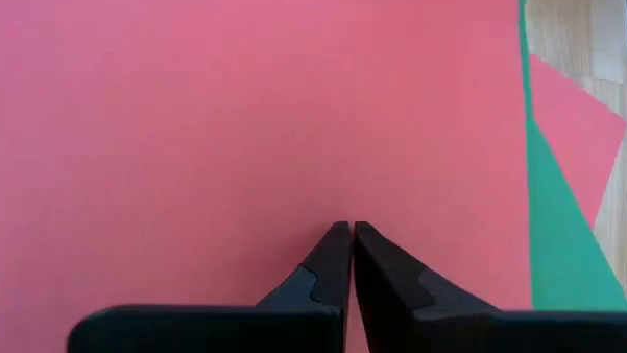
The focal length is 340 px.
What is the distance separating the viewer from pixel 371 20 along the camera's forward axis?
112 millimetres

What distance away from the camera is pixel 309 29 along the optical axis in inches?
4.24

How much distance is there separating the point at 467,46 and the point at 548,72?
1.38 inches

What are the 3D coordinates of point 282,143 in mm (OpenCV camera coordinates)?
(-10, -10, 102)

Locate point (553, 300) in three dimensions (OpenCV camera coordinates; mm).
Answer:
(81, 42, 114)

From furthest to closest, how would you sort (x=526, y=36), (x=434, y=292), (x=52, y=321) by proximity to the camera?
(x=526, y=36), (x=52, y=321), (x=434, y=292)

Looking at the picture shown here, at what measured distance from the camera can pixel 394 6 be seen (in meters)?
0.114

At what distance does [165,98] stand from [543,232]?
0.426 feet

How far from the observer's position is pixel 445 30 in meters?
0.118

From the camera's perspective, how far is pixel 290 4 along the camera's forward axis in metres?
0.107

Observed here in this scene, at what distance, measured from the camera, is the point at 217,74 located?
10.0 cm

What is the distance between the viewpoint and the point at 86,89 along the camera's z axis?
0.092 m

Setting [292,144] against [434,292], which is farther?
[292,144]

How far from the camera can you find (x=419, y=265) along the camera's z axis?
0.073 metres

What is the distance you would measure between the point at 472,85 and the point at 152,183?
0.355 ft

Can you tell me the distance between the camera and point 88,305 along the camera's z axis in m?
0.086

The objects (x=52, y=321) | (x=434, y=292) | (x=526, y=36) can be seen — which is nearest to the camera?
(x=434, y=292)

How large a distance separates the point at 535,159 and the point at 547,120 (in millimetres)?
16

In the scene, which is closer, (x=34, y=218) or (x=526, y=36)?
(x=34, y=218)

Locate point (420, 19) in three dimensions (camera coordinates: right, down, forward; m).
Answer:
(0.037, -0.054, 0.116)

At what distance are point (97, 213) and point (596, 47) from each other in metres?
0.185

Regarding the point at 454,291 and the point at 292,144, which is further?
the point at 292,144

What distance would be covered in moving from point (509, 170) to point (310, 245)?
7.4cm
